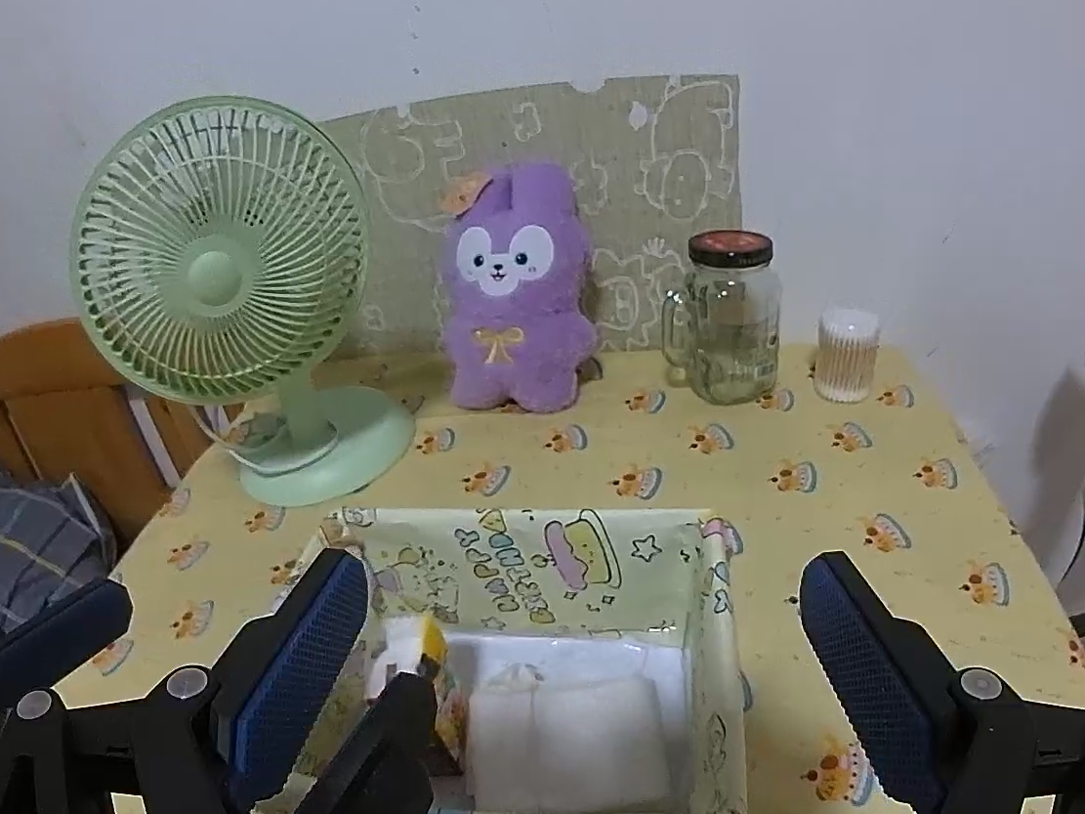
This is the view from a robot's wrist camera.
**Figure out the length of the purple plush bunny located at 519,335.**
Looks like 22.5 cm.

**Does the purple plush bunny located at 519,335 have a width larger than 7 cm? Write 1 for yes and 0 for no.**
1

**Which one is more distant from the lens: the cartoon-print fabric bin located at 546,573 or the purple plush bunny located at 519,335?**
It's the purple plush bunny.

